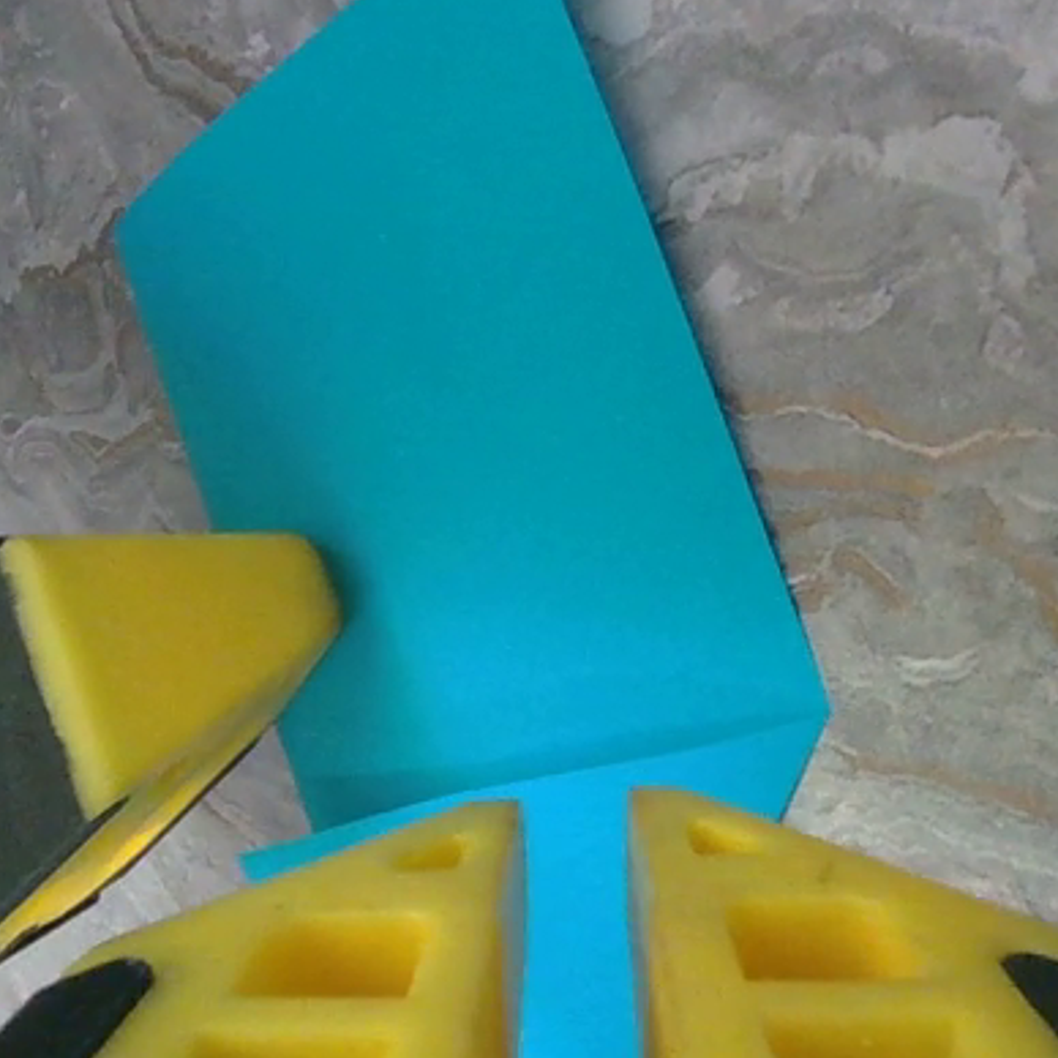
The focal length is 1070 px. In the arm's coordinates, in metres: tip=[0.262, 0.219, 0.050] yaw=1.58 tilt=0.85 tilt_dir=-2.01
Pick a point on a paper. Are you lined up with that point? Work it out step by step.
Paper: at (418, 325)
Spot straight below the gripper: (796, 739)
Gap right in the picture ≈ -0.052 m
Gap up in the picture ≈ 0.046 m
Picture right, in the arm's axes = (cos(yaw), sin(yaw)) = (cos(1.58), sin(1.58)) = (-0.009, 1.000)
Picture up, in the arm's axes = (-sin(yaw), cos(yaw)) = (-1.000, -0.009)
Move = gap right * picture right + gap up * picture up = -0.052 * (-0.009, 1.000) + 0.046 * (-1.000, -0.009) = (-0.046, -0.052) m
Goal = tip + move = (0.262, 0.219) + (-0.046, -0.052) = (0.216, 0.167) m
Length of the move = sqrt((-0.046)^2 + (-0.052)^2) = 0.069 m
Lined up (within 0.02 m)? 0.069 >= 0.02, so no
